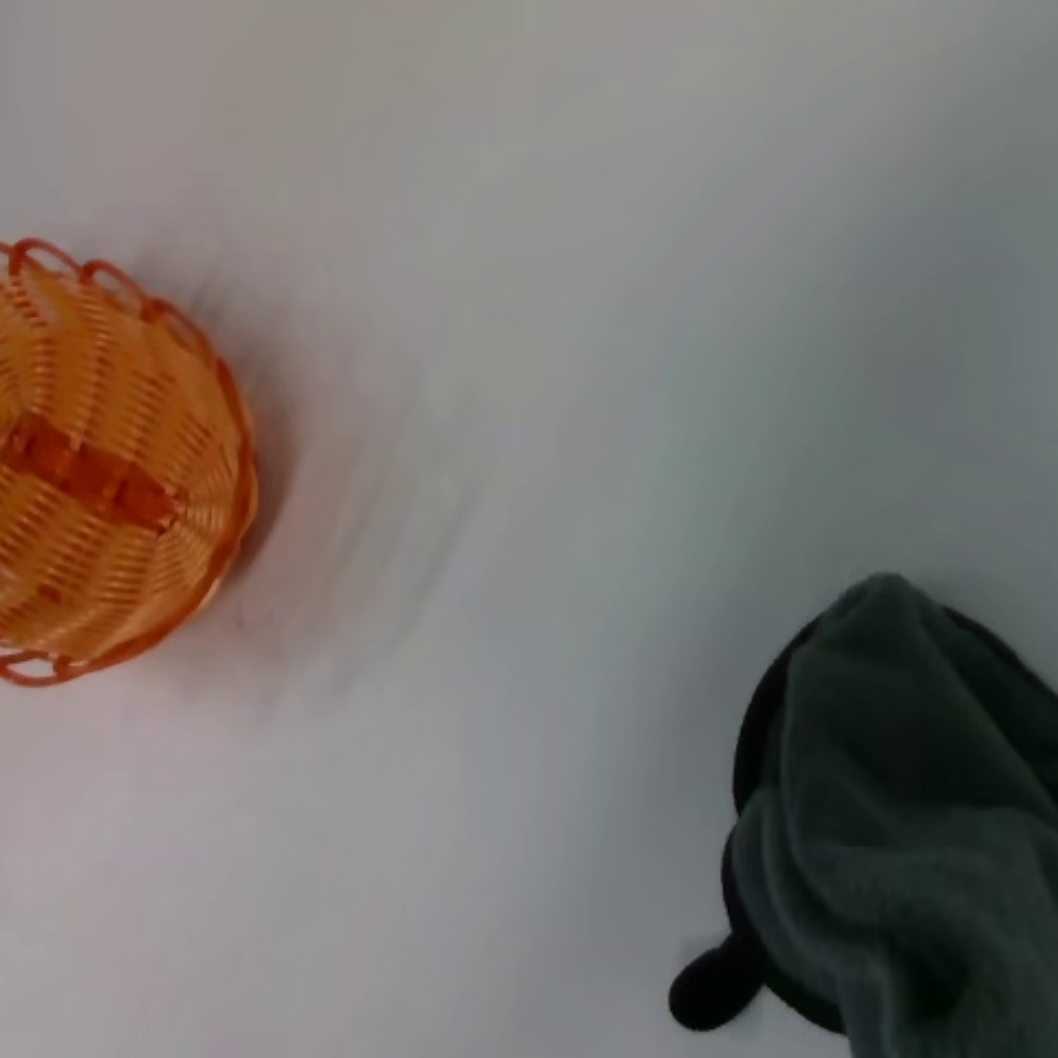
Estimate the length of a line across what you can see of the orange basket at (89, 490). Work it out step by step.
Physical size ≈ 12.7 cm
Edges: (88, 263), (88, 671)
Size in the image = 671 - 263 = 408 px
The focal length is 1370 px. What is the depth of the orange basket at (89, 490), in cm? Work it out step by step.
Distance from the camera = focal length × physical size / size in the image = 1370 × 12.7 / 408 = 42.6 cm
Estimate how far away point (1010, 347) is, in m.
0.383
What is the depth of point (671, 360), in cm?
40.0
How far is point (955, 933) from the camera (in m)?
0.307
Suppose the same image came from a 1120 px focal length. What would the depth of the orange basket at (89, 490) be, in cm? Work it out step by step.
Distance from the camera = focal length × physical size / size in the image = 1120 × 12.7 / 408 = 34.9 cm
